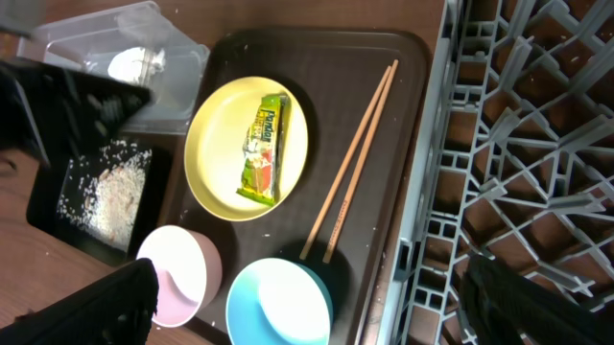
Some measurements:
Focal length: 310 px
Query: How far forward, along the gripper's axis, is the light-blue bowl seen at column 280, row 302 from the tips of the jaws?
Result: approximately 190 millimeters
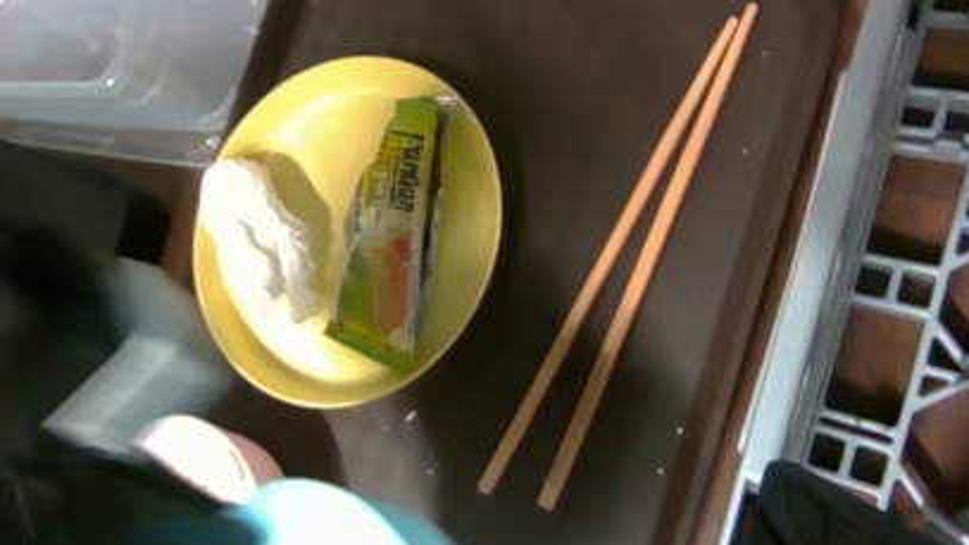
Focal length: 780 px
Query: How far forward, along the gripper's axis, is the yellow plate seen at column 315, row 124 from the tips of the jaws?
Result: approximately 359 millimeters
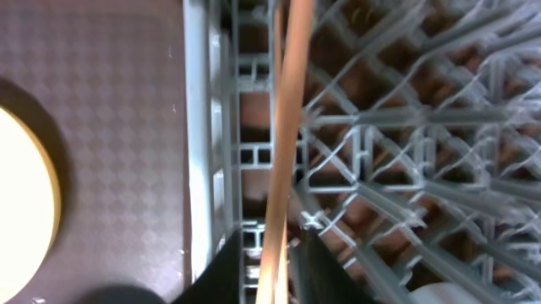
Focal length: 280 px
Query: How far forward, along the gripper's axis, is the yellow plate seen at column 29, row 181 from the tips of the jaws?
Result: approximately 116 millimeters
